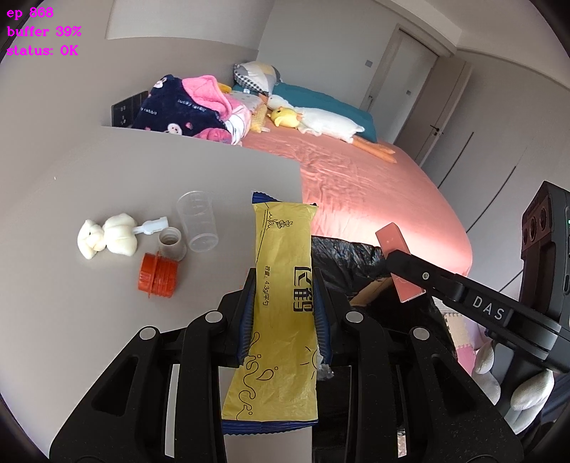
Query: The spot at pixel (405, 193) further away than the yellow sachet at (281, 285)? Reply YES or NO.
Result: YES.
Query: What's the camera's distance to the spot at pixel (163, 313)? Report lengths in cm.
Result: 16.6 centimetres.
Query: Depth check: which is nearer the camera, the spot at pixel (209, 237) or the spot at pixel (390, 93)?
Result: The spot at pixel (209, 237).
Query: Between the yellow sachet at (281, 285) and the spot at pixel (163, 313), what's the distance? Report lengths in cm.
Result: 13.2 centimetres.
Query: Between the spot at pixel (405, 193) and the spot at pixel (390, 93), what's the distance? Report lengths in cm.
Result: 336.3 centimetres.
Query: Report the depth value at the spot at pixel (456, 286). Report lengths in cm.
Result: 9.0 centimetres.
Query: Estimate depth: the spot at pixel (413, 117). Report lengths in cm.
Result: 260.9 centimetres.
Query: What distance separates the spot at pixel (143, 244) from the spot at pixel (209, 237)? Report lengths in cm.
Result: 7.8 centimetres.
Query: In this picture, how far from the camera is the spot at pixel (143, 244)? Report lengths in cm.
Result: 20.5 centimetres.
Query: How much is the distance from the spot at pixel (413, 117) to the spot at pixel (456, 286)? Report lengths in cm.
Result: 352.8 centimetres.
